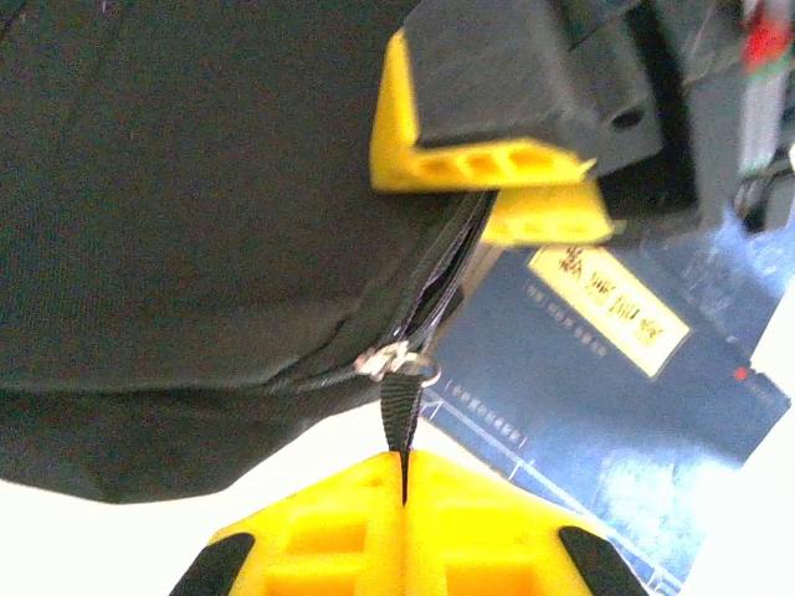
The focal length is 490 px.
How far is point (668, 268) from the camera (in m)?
0.273
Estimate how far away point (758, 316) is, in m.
0.293
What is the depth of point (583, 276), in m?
0.239
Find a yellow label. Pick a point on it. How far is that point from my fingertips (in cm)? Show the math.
Where the fingertips would meet: pixel (407, 476), depth ≈ 9.3 cm
Yellow label: pixel (586, 276), depth ≈ 24.0 cm
Ahead = object depth - fingertip depth = 24.0 - 9.3 = 14.7 cm
Right of the fingertips ≈ 9.1 cm
Down from the fingertips ≈ -4.4 cm
Distance = √(ahead² + right² + down²) = √(14.7² + 9.1² + (-4.4)²) = 17.8 cm
